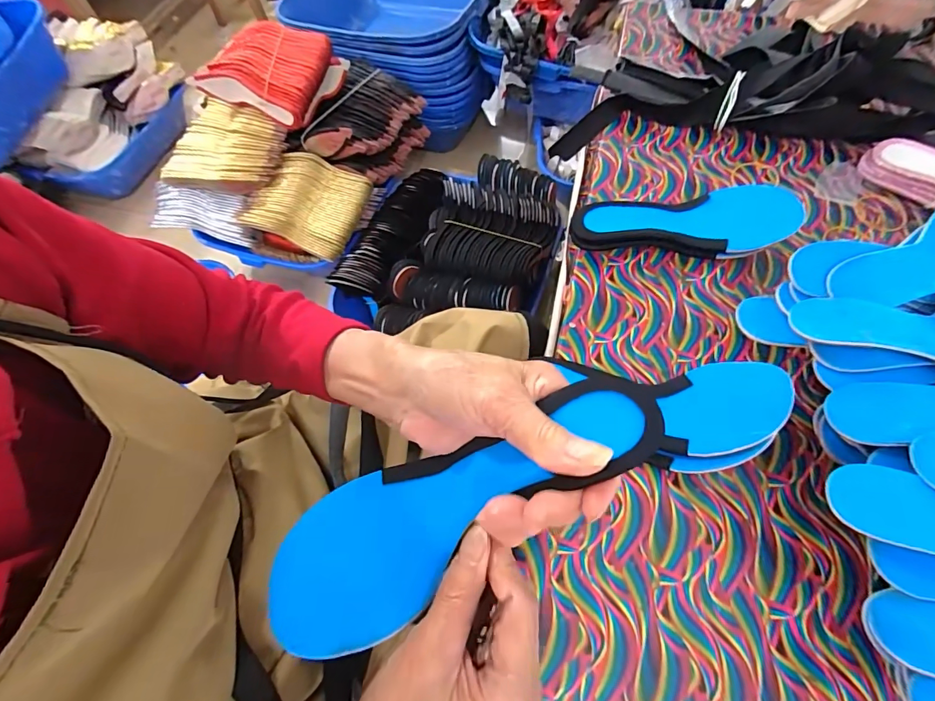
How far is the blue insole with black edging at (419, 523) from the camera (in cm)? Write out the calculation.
Edges: (285, 650), (627, 392)
Physical span ≈ 22.8 cm
Apparent span = √((627 - 285)² + (650 - 392)²) = 428 px
Focal length ≈ 430 px
Distance from the camera = focal length × physical span / apparent span = 430 × 22.8 / 428 = 22.9 cm
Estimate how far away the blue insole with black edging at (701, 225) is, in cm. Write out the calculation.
Edges: (572, 241), (805, 212)
Physical span ≈ 25.4 cm
Apparent span = √((805 - 572)² + (241 - 212)²) = 235 px
Distance from the camera = focal length × physical span / apparent span = 430 × 25.4 / 235 = 46.5 cm
